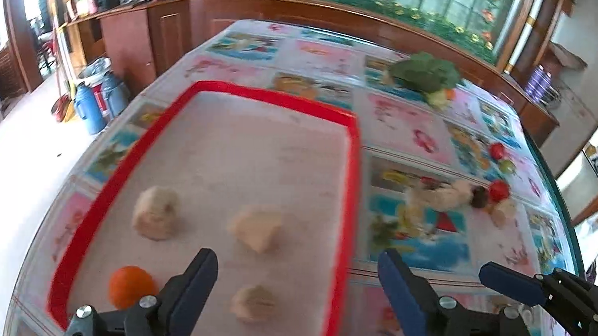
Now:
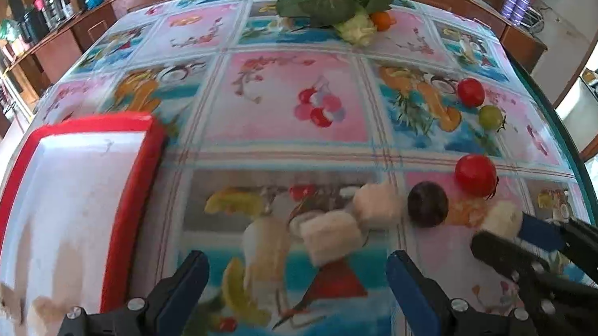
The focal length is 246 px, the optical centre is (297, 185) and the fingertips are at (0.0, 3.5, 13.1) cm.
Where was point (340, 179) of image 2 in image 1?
[441, 178]
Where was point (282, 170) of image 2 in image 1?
[415, 168]
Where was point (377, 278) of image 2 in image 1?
[461, 226]
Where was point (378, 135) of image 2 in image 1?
[454, 163]
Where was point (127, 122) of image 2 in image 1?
[325, 110]
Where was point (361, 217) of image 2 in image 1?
[459, 191]
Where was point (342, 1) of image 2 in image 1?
[434, 78]
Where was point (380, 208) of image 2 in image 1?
[465, 190]
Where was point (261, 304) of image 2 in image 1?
[416, 227]
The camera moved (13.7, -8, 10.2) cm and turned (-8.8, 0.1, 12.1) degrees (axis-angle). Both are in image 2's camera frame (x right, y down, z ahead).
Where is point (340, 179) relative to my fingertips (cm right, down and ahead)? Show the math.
Same point in image 1: (441, 178)
Lens distortion: too large to triangulate
Depth by eye ≈ 15.5 cm
Right of the camera = (x − centre x) × depth ÷ focal length = (340 − 297) × 15.5 ÷ 246 = 2.7 cm
Down from the camera = (y − centre y) × depth ÷ focal length = (179 − 185) × 15.5 ÷ 246 = -0.4 cm
Offset = (right, down, depth) − fingertips = (2.7, -0.4, 15.5) − (0.0, 3.5, 13.1) = (2.7, -3.9, 2.4) cm
Is that point where the fingertips would close? no
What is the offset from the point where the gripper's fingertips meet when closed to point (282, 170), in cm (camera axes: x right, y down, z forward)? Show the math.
Same point in image 1: (415, 168)
Lens distortion: too large to triangulate
Depth by eye ≈ 15.7 cm
Right of the camera = (x − centre x) × depth ÷ focal length = (282 − 297) × 15.7 ÷ 246 = -1.0 cm
Down from the camera = (y − centre y) × depth ÷ focal length = (170 − 185) × 15.7 ÷ 246 = -1.0 cm
Offset = (right, down, depth) − fingertips = (-1.0, -1.0, 15.7) − (0.0, 3.5, 13.1) = (-1.0, -4.5, 2.6) cm
Is that point where the fingertips would close? no
